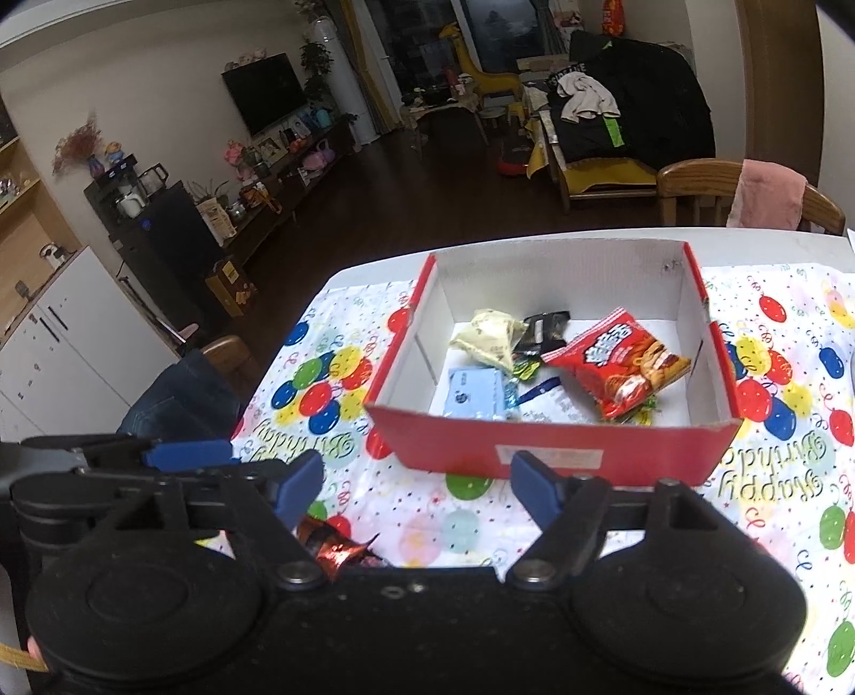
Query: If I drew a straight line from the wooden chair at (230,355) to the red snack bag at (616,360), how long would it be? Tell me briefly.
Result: Around 605 mm.
